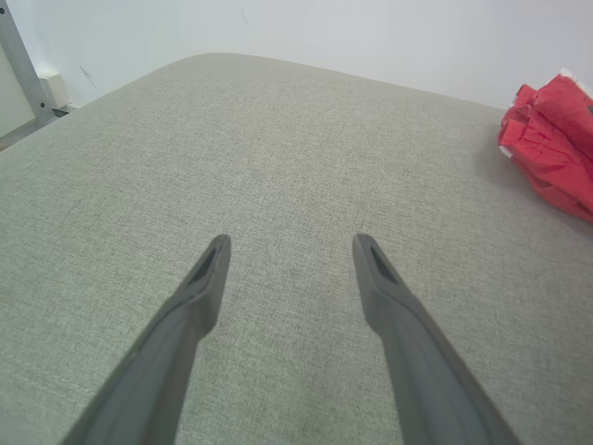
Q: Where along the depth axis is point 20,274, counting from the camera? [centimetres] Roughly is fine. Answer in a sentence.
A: That's 17 cm.
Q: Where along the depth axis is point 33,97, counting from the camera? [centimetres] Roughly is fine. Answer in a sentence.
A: That's 73 cm.
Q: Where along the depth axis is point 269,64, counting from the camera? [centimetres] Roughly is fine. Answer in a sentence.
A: That's 43 cm.
